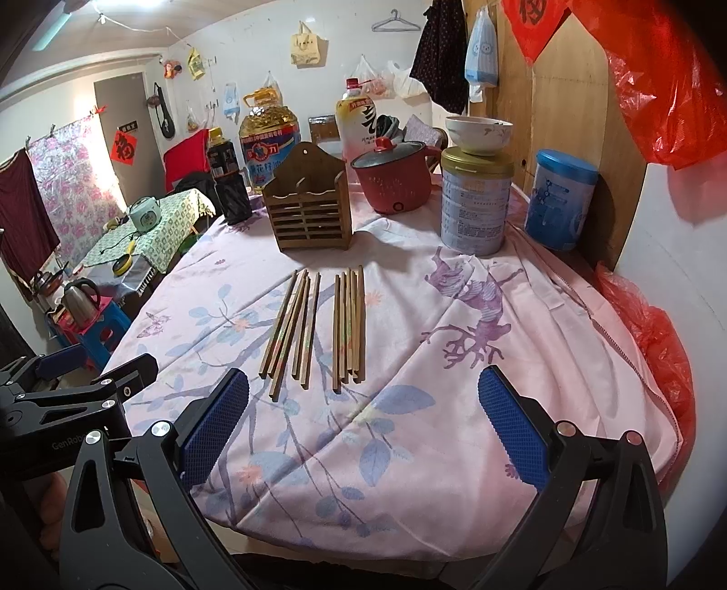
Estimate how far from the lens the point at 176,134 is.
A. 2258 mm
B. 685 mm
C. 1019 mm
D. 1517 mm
A
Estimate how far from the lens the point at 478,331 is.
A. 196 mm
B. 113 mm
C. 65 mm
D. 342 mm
D
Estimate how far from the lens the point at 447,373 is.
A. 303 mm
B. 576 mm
A
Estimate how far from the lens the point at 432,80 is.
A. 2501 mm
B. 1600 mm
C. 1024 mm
C
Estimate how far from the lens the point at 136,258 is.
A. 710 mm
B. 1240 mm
B
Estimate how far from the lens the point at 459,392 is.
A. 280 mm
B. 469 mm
A
